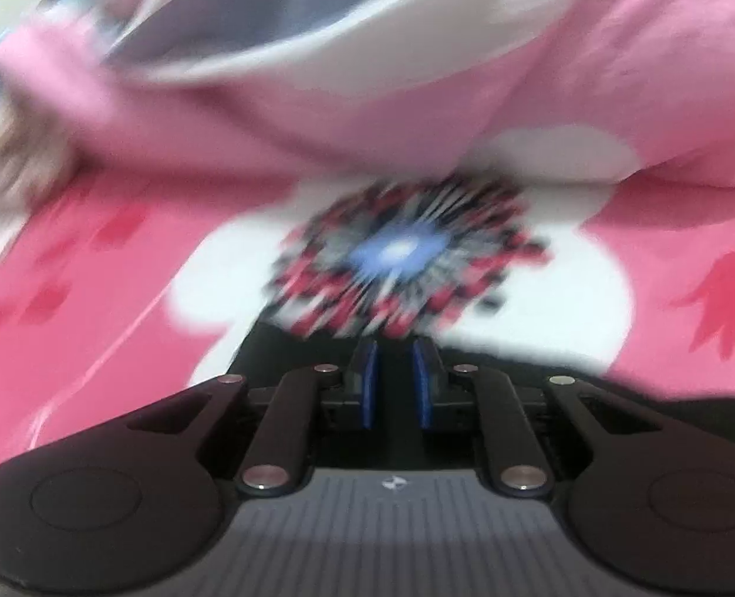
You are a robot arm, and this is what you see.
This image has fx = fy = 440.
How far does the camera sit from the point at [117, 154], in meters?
0.348 m
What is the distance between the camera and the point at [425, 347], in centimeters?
12.7 cm
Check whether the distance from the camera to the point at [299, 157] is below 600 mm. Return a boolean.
true
